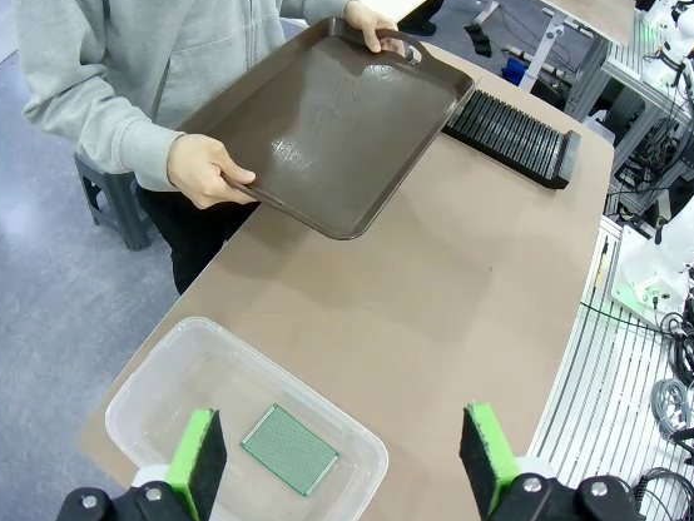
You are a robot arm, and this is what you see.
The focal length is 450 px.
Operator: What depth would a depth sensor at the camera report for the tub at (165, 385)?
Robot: roughly 58.3 cm
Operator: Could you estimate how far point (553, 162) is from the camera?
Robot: roughly 91.5 cm
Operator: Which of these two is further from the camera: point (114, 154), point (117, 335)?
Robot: point (117, 335)
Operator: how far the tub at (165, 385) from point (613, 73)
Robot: roughly 195.1 cm
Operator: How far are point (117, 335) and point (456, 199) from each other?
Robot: roughly 128.7 cm
